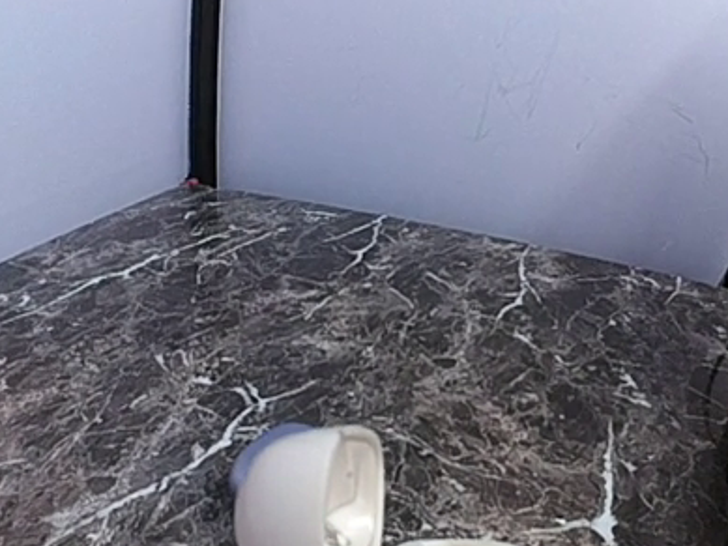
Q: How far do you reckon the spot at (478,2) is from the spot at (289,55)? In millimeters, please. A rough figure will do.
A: Approximately 263 mm.
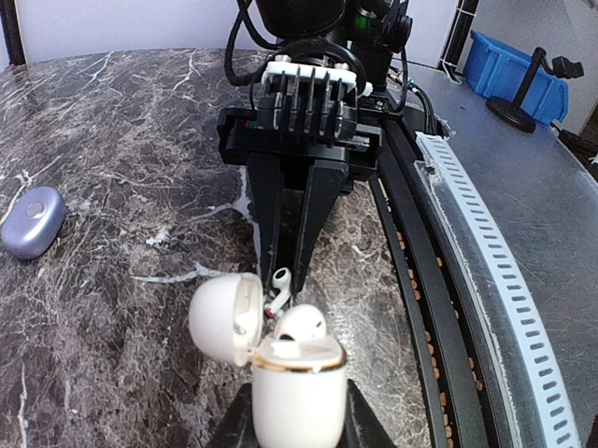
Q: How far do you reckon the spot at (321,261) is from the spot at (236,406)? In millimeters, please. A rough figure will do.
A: Approximately 151 mm.
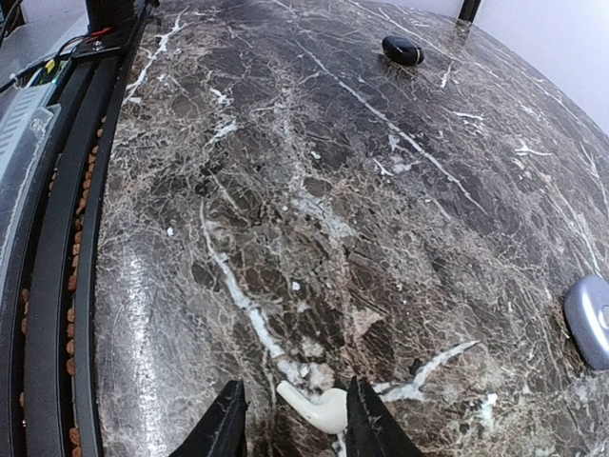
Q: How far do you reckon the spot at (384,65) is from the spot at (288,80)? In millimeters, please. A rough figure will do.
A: Approximately 127 mm.
